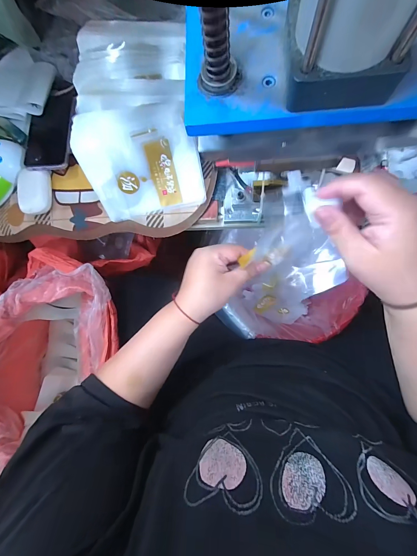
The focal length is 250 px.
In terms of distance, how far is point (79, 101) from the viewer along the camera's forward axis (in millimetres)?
373

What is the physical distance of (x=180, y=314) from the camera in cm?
32.4

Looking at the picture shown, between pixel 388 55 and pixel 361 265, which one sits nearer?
pixel 388 55

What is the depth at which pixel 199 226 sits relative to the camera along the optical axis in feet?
1.473

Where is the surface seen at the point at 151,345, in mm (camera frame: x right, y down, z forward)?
(-74, 88, 325)

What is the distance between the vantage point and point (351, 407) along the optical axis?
304mm

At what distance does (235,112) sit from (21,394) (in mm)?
760

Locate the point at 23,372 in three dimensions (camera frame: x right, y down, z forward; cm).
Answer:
(-44.6, 22.8, 59.9)

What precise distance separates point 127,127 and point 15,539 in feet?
1.563

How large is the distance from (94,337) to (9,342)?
8.05 inches

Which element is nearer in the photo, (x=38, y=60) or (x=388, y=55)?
(x=388, y=55)

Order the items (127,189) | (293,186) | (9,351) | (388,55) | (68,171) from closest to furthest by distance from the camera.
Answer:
(388,55)
(293,186)
(127,189)
(68,171)
(9,351)

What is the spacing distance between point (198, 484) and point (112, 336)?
0.328 meters

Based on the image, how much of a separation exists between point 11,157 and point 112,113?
0.779ft

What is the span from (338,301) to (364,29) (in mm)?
578

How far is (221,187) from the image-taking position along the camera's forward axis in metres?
0.439

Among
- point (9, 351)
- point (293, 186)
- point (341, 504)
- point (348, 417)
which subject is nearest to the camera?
point (341, 504)

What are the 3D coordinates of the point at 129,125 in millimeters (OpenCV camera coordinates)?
(-123, -236, 387)

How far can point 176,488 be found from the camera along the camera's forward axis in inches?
9.00

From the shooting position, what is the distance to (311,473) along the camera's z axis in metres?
0.230

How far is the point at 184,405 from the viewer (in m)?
0.366

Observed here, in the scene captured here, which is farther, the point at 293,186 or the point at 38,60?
the point at 38,60

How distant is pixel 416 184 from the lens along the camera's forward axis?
39.8 centimetres
